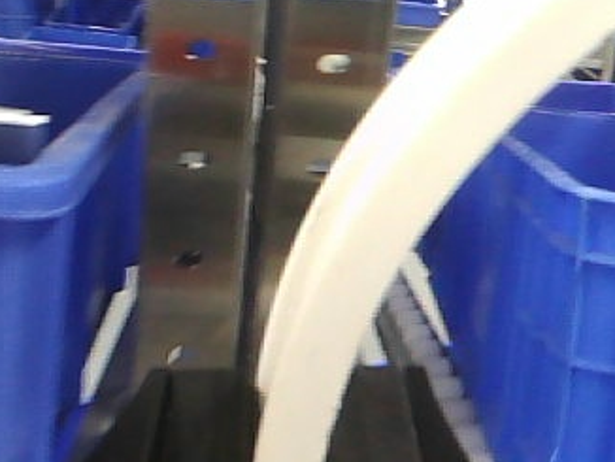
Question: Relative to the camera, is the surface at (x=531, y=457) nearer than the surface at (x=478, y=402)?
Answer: Yep.

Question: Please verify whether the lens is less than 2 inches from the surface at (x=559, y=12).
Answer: Nope.

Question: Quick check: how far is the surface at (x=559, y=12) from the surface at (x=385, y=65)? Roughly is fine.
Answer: ~13 inches

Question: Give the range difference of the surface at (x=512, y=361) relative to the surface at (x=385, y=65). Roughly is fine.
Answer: Approximately 3 inches.

